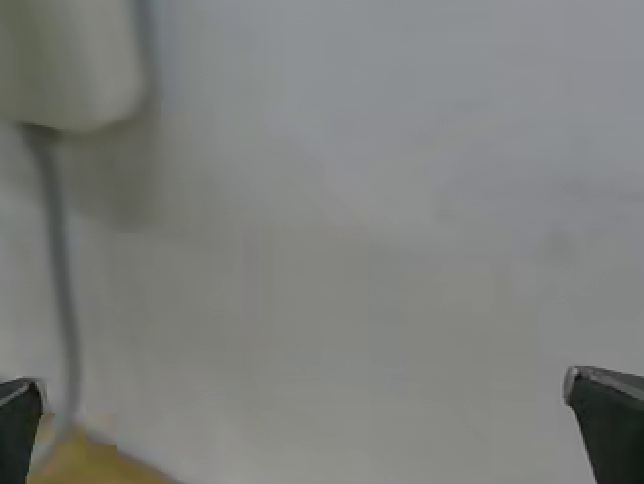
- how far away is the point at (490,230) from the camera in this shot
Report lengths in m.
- 0.201 meters.
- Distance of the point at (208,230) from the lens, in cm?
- 23.5 centimeters.
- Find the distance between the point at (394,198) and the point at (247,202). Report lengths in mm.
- 44 millimeters.
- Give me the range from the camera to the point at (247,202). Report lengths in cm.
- 22.4 centimeters.
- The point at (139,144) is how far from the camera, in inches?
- 9.0 inches.
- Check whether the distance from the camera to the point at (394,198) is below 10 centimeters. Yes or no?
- No.
